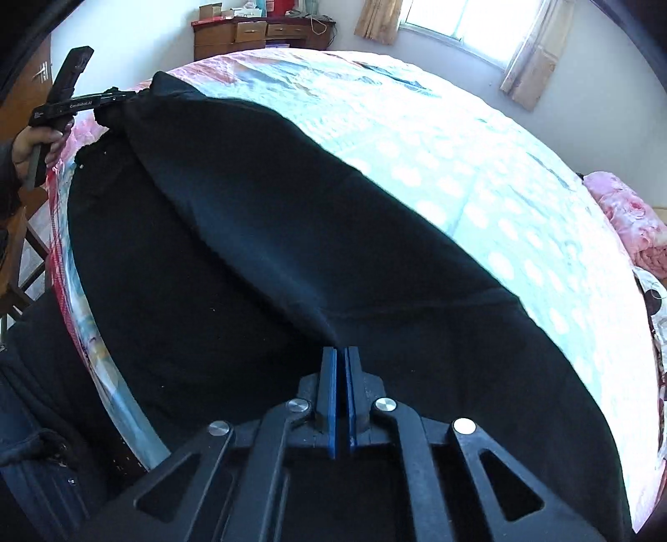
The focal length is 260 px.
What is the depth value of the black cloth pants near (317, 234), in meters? 0.16 meters or so.
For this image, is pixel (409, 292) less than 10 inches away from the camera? Yes.
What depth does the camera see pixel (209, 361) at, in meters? Roughly 0.12 meters from the viewpoint.
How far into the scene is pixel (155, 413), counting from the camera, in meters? Roughly 0.10 meters.
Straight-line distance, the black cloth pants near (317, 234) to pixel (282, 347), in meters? Around 0.07 meters, point to point.
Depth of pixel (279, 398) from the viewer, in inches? 5 inches from the camera.
